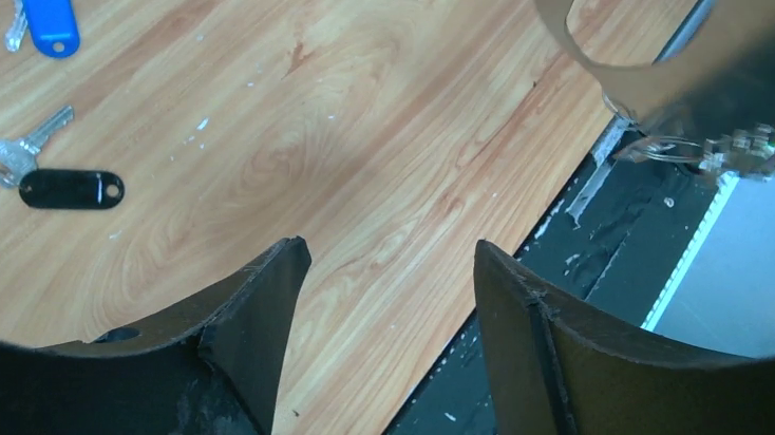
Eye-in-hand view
Measuring distance in pixels from the image's bottom edge, which of the blue-tagged key located at (50, 17) or the silver key located at (6, 161) is closer?
The silver key

Sweeping left in the camera image, does the gripper travel toward or away from the blue-tagged key located at (50, 17)?
Toward

To blur out the blue-tagged key located at (50, 17) for privacy, which half of the image should I blur, left or right?
Left

Suppose the image is mirrored across its horizontal midline. Is the silver key located at (6, 161) then left or right of centre?
Left

